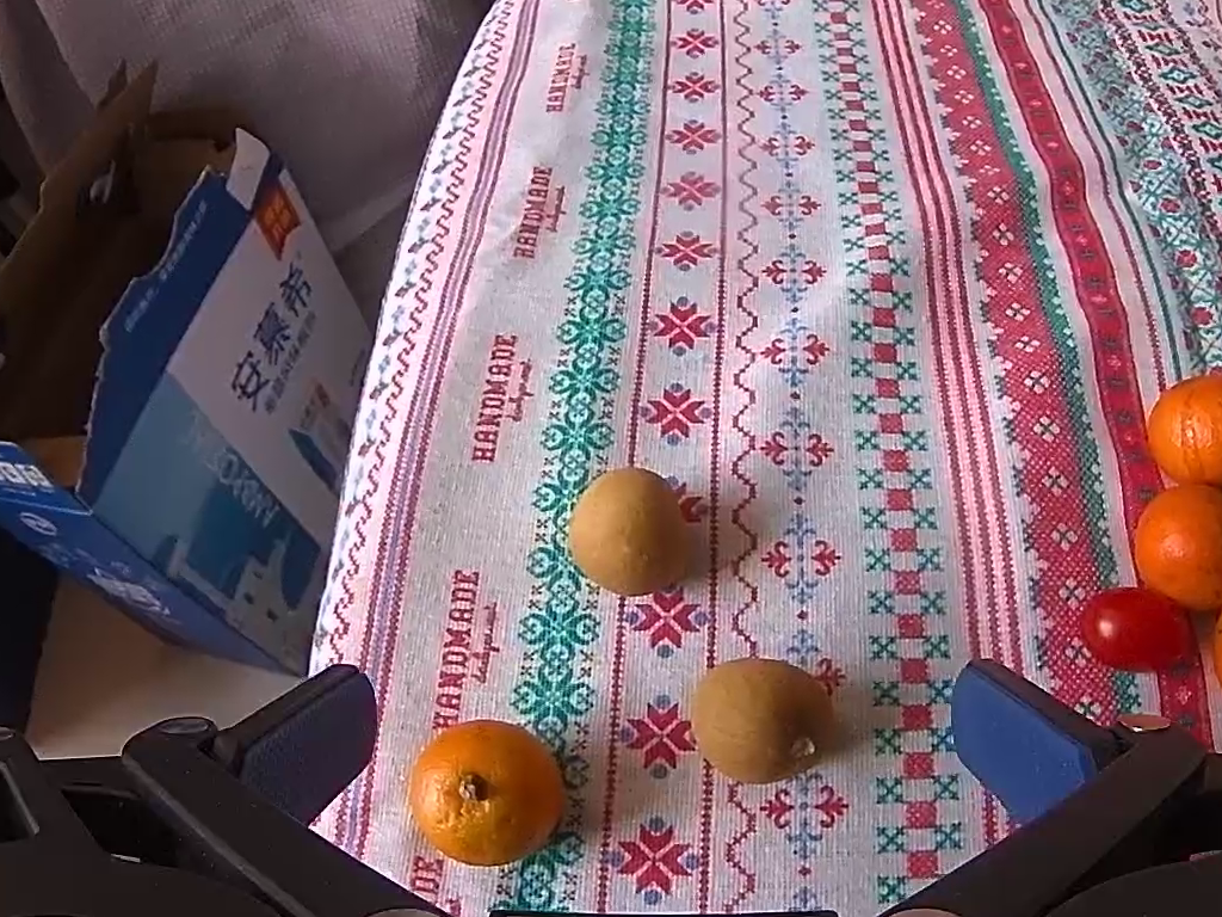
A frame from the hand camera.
Vertical direction of the cardboard box at <143, 394> from the brown fruit at <760, 718> in the frame: up
the depth move for the orange at <488, 793> to reach the cardboard box at <143, 394>, relative to the camera, is farther
toward the brown fruit at <760, 718>, the camera-relative depth direction for the cardboard box at <143, 394>: closer
The side of the image the cardboard box at <143, 394> must move toward to reach the brown fruit at <760, 718> is the right.
